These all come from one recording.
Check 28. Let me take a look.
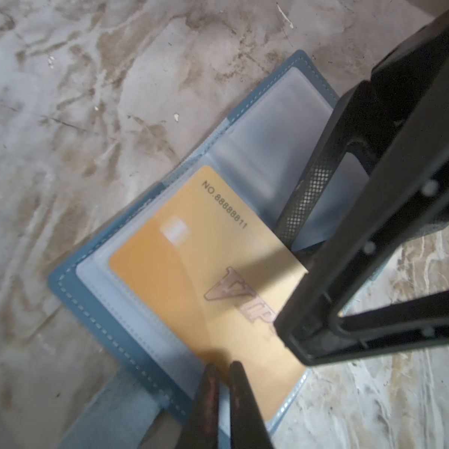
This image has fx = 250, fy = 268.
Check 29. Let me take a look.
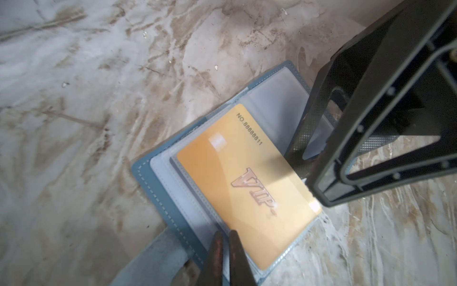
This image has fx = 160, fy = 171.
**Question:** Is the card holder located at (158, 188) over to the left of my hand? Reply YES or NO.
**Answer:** YES

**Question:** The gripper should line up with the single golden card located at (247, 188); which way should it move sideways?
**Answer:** right

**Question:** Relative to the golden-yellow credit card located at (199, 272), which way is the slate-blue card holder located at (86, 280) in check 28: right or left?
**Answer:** left

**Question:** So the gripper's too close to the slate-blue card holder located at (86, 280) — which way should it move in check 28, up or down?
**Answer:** down

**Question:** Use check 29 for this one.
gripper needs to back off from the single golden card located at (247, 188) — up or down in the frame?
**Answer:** down

